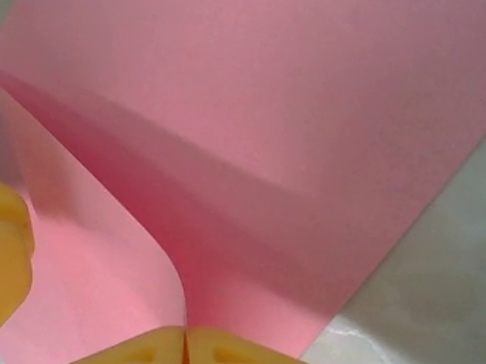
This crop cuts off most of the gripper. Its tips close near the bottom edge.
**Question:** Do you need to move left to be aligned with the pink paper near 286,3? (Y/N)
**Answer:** N.

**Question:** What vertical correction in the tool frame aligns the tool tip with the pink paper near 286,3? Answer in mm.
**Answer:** up 53

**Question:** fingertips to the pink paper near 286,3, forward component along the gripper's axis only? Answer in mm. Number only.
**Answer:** 24

